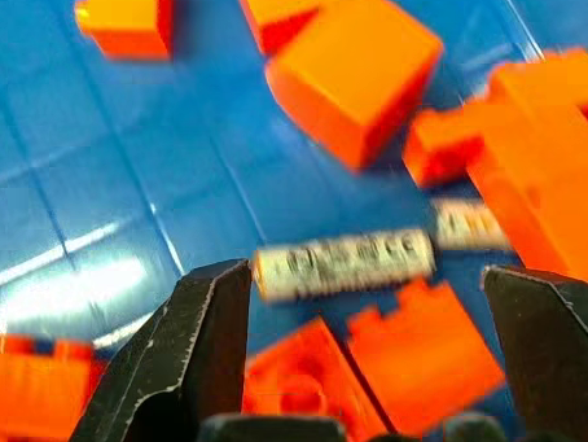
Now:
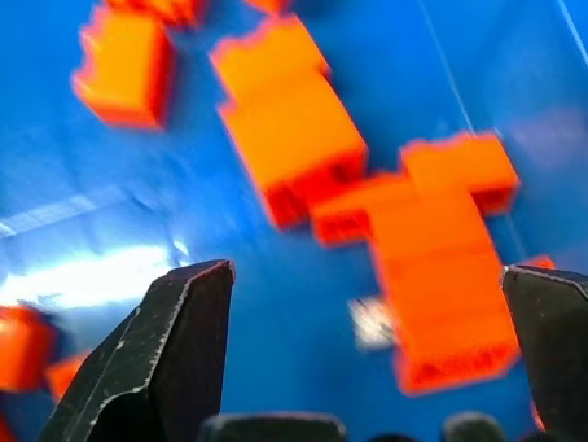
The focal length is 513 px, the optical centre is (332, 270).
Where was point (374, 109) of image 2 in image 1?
hidden
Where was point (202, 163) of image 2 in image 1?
[230, 94]
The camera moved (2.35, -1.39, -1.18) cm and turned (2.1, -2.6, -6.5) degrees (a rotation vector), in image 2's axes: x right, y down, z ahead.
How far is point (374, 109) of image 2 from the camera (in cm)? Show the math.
Match in image 1: hidden, so can't triangulate
Depth ~ 16.4 cm
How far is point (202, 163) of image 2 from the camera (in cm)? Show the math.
Match in image 1: (230, 94)
Lens distortion: small
With the camera's turn undone = (230, 94) rotated by (-2.1, 2.6, 6.5) degrees = (274, 107)
Shift in x = 274 - 202 = 72 px
Pixels from centre = 274 - 332 = -58 px
Depth = (focal length * move right - pixels from centre * move ahead) / shift = (513 * 2.35 - (-58) * (-1.18)) / 72 = (1205.55 - 68.44) / 72 = 1137.11 / 72 = 15.8 cm
